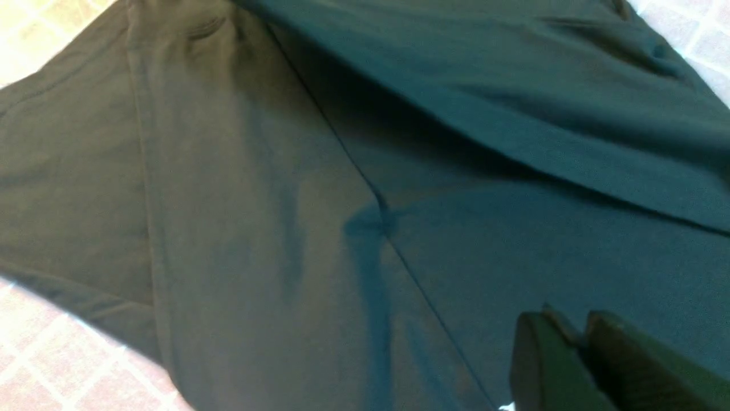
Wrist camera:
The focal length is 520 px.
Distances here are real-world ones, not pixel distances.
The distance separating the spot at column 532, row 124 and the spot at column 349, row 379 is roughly 23 centimeters.
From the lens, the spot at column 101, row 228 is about 39 centimeters away.
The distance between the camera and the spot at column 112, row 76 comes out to 45 centimeters.
